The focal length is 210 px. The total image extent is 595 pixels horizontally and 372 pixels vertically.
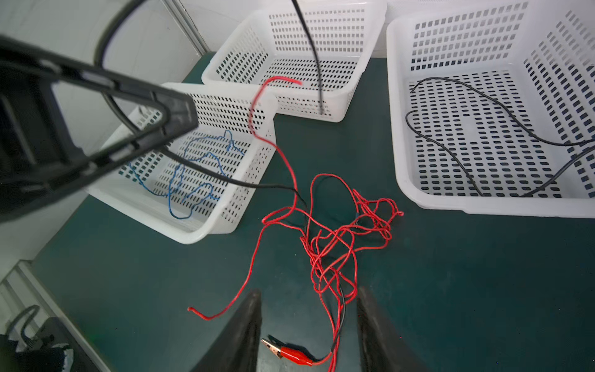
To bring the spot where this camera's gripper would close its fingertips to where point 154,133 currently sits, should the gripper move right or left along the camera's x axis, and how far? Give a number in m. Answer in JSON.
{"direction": "left", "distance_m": 0.073}

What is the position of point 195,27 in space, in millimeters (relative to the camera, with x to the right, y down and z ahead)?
(-373, -470, 691)

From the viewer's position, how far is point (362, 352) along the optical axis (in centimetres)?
9.0

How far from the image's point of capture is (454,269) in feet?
0.900

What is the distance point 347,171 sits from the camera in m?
0.379

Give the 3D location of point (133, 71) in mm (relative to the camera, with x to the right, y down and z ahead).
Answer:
(-500, -288, 594)

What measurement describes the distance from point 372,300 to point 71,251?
0.677 metres

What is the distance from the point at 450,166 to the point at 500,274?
0.489 ft

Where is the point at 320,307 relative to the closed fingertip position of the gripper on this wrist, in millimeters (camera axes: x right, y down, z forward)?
(19, 118, 199)

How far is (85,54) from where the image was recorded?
0.505 metres

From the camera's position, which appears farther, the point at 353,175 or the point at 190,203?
the point at 190,203

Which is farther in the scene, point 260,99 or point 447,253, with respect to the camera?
point 260,99

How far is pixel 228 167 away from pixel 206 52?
53.6 centimetres

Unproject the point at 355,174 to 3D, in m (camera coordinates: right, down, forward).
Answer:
(0.085, -0.008, 0.373)

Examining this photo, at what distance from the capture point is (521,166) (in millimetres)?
304

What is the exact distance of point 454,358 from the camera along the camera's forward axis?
0.777ft

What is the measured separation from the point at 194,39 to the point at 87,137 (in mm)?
426

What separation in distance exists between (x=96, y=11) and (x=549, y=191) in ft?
3.127

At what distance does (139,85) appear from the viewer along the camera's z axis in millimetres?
91

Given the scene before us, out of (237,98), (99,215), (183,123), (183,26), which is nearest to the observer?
(183,123)

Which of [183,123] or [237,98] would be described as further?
[237,98]

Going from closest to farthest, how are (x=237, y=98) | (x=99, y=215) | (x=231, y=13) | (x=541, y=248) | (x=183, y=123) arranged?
(x=183, y=123)
(x=541, y=248)
(x=237, y=98)
(x=99, y=215)
(x=231, y=13)

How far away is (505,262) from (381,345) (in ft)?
0.981

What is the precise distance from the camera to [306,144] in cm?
43.1

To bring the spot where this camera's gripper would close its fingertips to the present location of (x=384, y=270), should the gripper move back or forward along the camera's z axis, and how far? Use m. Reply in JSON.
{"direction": "forward", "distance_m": 0.200}

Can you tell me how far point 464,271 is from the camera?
0.270m

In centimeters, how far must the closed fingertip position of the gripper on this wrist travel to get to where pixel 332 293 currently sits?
23.0
